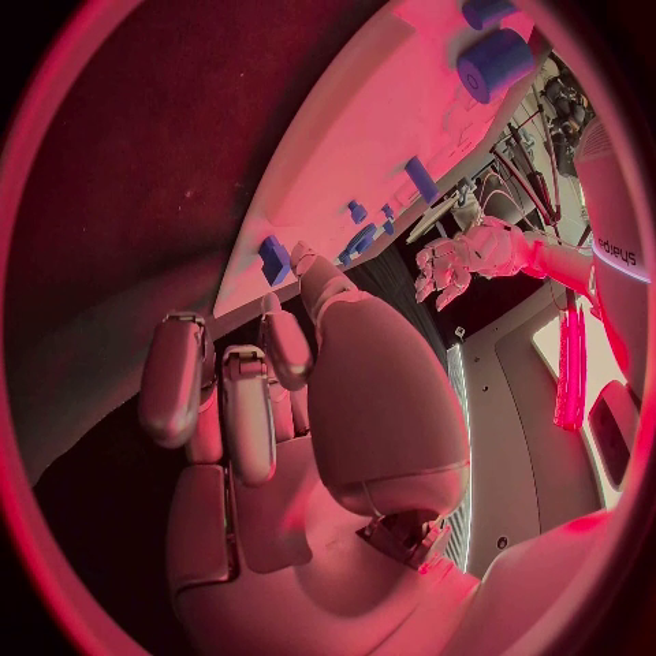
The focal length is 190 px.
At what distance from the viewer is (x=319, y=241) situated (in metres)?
0.20

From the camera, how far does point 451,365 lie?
224.5 centimetres

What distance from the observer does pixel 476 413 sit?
141.7 cm

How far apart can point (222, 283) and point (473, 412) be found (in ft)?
7.31

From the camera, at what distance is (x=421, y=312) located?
225.1 centimetres

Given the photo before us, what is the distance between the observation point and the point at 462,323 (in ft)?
7.81

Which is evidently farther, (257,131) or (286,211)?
(286,211)

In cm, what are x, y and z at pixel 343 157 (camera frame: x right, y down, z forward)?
(1.1, -7.5, 8.4)

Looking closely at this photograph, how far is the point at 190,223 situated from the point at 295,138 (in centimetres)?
6.3

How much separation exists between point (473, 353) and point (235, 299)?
2.90 meters

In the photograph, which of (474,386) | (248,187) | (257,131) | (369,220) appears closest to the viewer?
(257,131)

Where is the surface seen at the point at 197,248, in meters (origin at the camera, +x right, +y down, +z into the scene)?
(-0.075, -0.039, 0.092)

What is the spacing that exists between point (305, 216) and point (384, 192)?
0.11 m

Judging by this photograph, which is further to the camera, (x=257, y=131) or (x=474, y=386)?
(x=474, y=386)

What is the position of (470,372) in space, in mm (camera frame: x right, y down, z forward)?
(1872, 449, 1866)

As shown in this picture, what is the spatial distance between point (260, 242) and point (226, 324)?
12.7 cm

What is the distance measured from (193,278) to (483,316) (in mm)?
3294

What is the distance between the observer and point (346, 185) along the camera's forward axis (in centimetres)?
11.1

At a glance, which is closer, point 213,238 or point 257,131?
point 257,131

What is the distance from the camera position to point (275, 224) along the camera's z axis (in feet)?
0.33

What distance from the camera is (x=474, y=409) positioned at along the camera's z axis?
4.807 ft

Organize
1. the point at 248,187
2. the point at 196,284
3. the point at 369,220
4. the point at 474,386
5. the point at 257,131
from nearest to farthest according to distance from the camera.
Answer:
the point at 257,131
the point at 248,187
the point at 196,284
the point at 369,220
the point at 474,386

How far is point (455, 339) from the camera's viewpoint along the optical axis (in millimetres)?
2500
